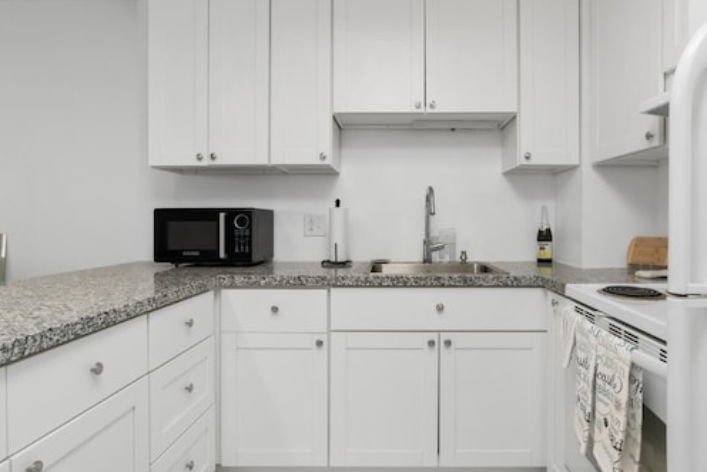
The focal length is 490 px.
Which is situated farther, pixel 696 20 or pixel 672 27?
pixel 672 27

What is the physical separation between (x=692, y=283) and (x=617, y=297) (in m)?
0.65

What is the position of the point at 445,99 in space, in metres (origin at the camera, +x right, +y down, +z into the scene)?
(0.42, -0.62, 2.25)

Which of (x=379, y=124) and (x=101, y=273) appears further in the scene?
(x=379, y=124)

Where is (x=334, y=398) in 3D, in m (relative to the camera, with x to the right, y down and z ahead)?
(-0.07, 0.66, 1.99)

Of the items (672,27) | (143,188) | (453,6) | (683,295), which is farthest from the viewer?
(143,188)

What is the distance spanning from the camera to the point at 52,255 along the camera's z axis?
2838 mm

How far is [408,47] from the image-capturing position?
2267 millimetres

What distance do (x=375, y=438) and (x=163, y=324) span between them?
969 mm

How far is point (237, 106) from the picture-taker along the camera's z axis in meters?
2.36

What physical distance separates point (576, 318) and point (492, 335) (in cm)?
68

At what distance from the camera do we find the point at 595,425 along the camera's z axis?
3.56ft

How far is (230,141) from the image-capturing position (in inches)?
93.1

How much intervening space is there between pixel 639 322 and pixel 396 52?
1.70m

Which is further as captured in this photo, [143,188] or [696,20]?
[143,188]

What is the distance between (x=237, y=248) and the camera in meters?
2.23

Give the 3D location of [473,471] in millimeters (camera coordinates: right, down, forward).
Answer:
(506, 986, 2009)

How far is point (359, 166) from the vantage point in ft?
8.54

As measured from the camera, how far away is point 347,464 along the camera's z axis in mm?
1981

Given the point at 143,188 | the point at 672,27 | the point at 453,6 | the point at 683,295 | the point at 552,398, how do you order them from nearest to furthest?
the point at 683,295 < the point at 672,27 < the point at 552,398 < the point at 453,6 < the point at 143,188

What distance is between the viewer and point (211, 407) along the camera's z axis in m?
1.95

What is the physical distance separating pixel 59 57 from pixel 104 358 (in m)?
2.28

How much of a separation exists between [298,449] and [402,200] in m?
1.29
